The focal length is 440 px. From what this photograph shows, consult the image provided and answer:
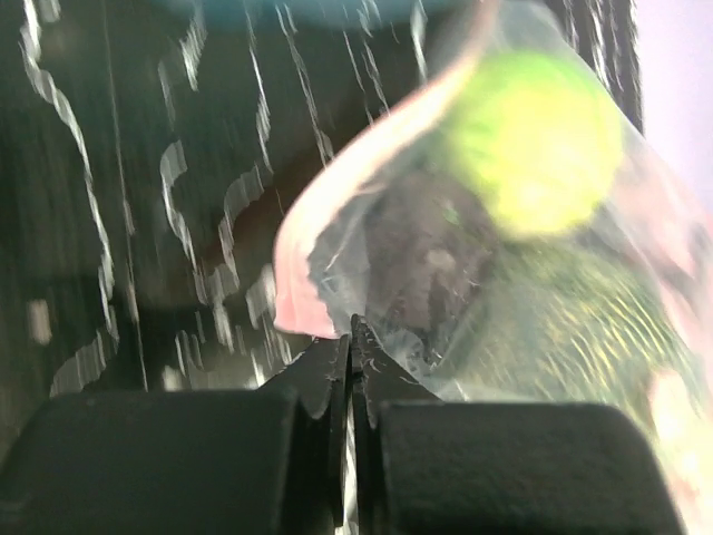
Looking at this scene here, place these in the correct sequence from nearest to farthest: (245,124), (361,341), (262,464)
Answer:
(262,464) → (361,341) → (245,124)

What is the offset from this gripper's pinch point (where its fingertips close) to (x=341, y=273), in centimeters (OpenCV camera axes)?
(-0.6, -1.8, 5.8)

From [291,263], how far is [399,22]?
151 mm

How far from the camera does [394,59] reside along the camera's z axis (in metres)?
0.234

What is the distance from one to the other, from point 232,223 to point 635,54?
0.489m

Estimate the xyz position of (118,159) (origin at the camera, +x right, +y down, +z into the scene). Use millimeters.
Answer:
(-84, -39, 150)

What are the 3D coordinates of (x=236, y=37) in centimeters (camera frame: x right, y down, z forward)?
(-5.0, -9.7, 17.9)

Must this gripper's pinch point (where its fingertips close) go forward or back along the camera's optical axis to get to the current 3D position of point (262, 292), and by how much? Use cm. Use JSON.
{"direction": "forward", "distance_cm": 3.4}

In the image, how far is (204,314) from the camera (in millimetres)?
168

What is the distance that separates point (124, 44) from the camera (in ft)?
0.500

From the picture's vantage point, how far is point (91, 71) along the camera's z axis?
14.6 centimetres

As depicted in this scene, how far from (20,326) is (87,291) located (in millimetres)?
20

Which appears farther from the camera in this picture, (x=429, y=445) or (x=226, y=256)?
(x=226, y=256)

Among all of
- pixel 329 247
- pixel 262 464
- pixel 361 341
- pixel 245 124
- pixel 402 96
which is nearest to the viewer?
pixel 262 464

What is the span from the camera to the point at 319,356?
105mm

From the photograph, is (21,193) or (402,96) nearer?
(21,193)

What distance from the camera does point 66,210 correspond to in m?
0.141

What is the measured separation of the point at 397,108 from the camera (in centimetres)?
23.5

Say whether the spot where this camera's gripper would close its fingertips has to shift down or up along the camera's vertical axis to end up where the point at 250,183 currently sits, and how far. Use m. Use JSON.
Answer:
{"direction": "up", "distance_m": 0.056}

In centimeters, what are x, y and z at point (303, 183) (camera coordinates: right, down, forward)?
(-2.5, -4.0, 19.7)

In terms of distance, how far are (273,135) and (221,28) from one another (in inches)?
1.80

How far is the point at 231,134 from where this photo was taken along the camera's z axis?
176 millimetres

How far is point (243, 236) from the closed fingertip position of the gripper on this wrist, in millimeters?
64

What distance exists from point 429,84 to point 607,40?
276mm

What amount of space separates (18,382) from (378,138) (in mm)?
177

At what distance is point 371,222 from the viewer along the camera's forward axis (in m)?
0.219

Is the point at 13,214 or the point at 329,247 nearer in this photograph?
the point at 13,214
